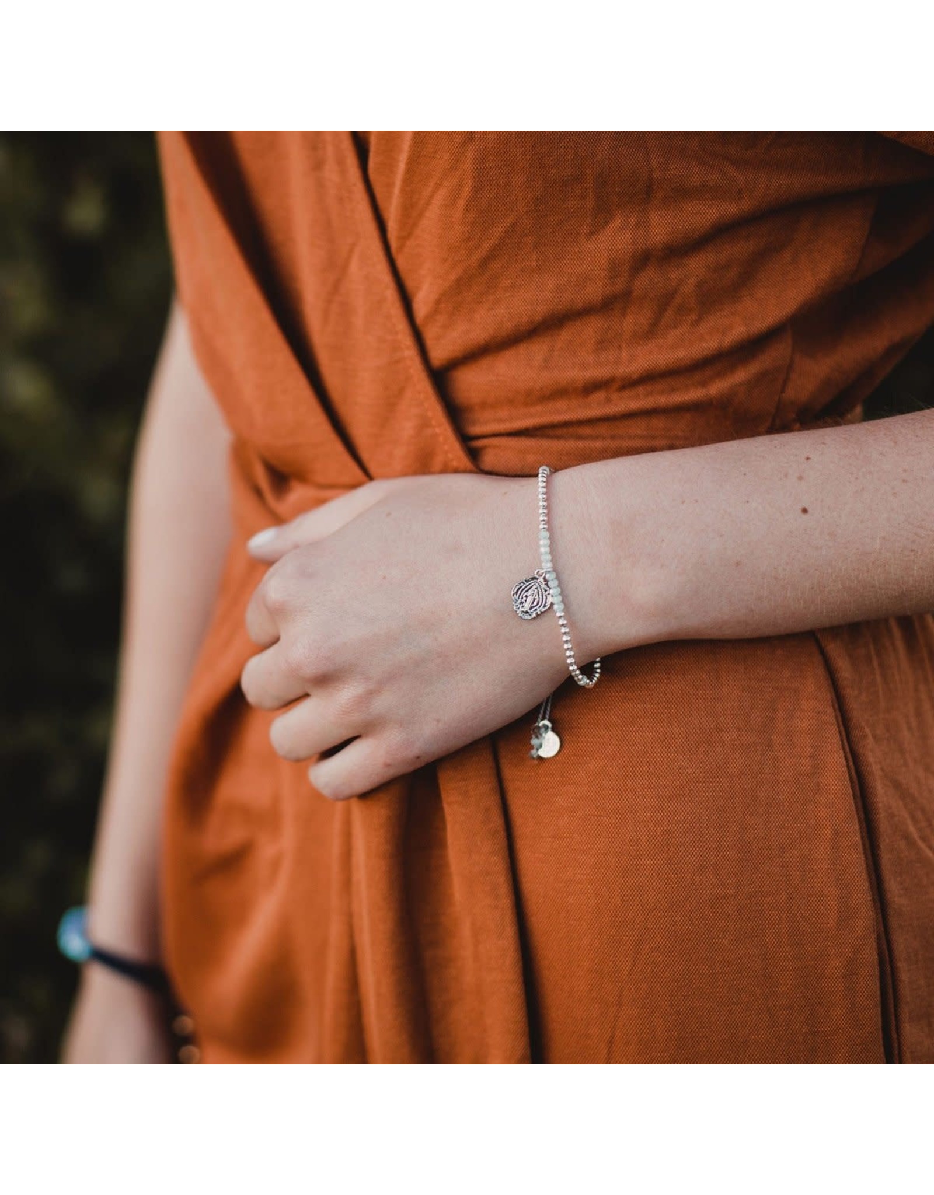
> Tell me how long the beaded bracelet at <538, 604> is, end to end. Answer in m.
0.084
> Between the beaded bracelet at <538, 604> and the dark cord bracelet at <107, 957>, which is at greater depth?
dark cord bracelet
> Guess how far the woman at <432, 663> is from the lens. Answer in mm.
389
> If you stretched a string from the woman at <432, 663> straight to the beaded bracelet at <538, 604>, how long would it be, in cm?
3.7
